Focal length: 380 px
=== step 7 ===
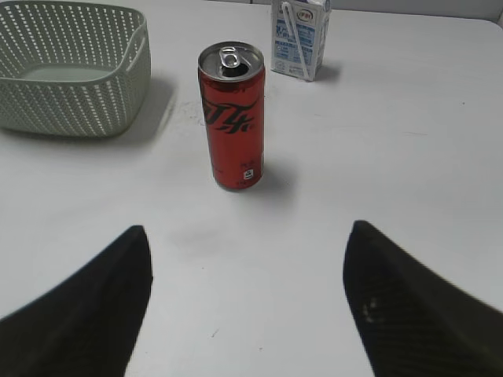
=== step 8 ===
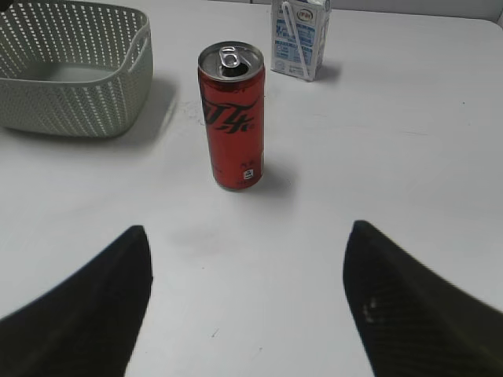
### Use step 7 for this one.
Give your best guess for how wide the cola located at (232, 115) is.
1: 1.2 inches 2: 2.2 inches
2

